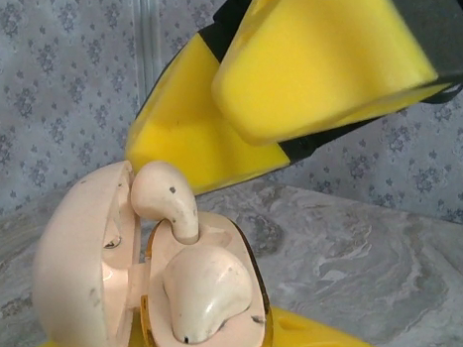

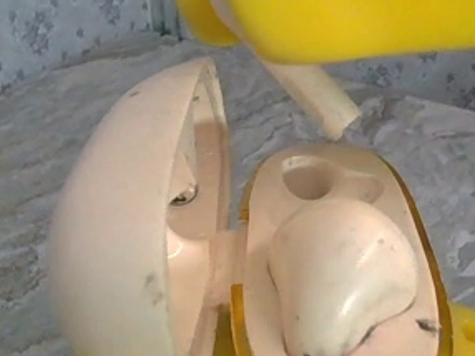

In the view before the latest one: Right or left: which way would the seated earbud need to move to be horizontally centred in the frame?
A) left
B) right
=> B
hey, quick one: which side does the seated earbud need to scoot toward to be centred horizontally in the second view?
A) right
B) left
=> B
